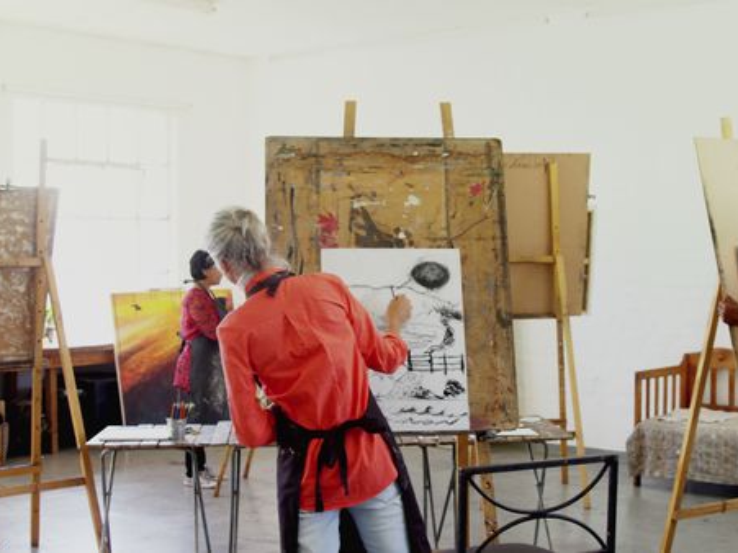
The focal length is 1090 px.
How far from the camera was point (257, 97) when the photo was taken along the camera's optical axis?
8.72 meters

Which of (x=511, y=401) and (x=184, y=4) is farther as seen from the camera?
(x=184, y=4)

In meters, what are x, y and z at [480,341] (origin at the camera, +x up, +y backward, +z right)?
(-0.20, -3.39, 0.35)

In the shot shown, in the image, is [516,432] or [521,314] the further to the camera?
[521,314]

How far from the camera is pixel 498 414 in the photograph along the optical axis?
334cm

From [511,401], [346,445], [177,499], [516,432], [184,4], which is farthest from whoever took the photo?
[184,4]

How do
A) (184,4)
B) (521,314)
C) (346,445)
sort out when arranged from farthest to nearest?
(184,4)
(521,314)
(346,445)

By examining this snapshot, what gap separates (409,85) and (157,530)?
3.94 meters

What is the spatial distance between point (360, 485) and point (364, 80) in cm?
589

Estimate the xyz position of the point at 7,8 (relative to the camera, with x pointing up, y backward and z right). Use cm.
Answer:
(174, -723, -234)

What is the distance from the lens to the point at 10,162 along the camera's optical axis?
758 centimetres

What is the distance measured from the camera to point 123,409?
6684 millimetres

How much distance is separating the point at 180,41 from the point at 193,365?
333 cm

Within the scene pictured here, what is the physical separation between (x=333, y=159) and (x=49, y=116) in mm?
4967

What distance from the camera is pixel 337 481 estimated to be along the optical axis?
2.58 meters

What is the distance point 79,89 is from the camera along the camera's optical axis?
7894mm

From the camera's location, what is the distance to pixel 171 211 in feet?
27.8

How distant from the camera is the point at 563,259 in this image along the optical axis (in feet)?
16.4

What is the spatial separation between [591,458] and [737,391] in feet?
14.1

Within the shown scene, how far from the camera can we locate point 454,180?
349cm

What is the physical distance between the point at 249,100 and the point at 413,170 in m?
5.46

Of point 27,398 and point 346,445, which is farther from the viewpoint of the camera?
point 27,398

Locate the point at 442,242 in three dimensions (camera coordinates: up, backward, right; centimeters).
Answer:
(11, -343, 23)
